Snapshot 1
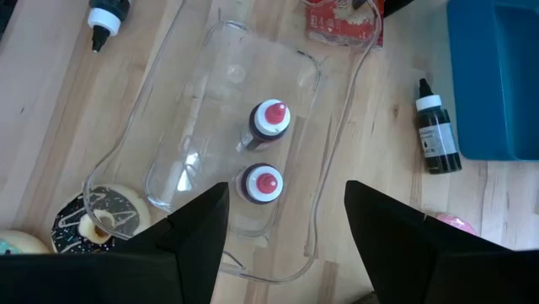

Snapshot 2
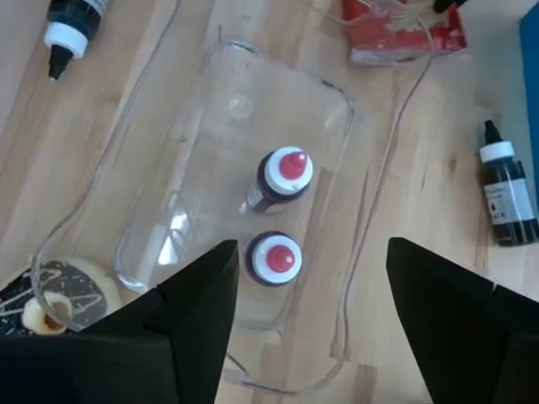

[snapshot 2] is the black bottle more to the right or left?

Right.

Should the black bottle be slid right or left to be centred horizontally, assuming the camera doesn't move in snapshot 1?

Left.

